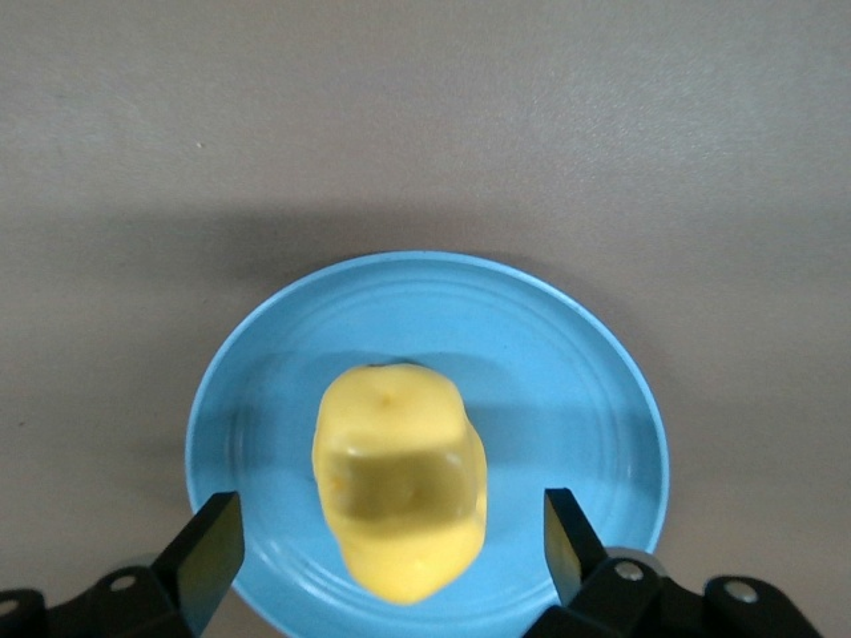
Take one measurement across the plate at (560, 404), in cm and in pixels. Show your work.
Physical span ≈ 18.9 cm
Edge pixels: (188, 444), (665, 444)
Apparent span = 665 − 188 = 477 px
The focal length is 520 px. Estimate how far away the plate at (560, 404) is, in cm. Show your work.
Distance from the camera = focal length × physical span ÷ apparent span = 520 × 18.9 ÷ 477 = 20.6 cm
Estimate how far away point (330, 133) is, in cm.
19.8
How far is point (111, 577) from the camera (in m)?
0.11
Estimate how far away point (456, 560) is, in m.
0.18
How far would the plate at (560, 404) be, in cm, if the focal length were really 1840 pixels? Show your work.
Distance from the camera = focal length × physical span ÷ apparent span = 1840 × 18.9 ÷ 477 = 72.9 cm
